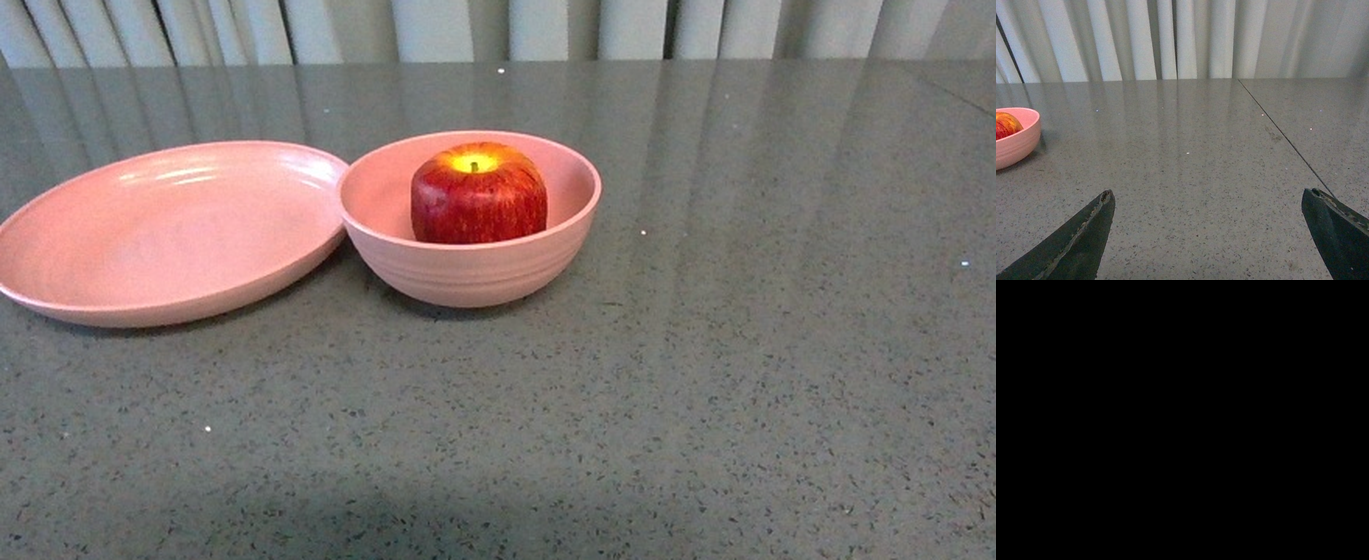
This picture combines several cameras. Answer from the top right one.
Report the distance the bowl @ <1016, 143> lies ahead of the fingertips along the gripper's heading.
A) 7.1 inches B) 12.0 inches
Answer: A) 7.1 inches
How far do the arm's fingertips sit from the apple @ <1004, 123>?
A) 26.2 inches B) 13.5 inches C) 7.0 inches D) 3.6 inches
Answer: B) 13.5 inches
Left/right offset of the bowl @ <1016, 143> with respect to the end effector?
A) right: 8.8 inches B) left: 8.8 inches
Answer: B) left: 8.8 inches
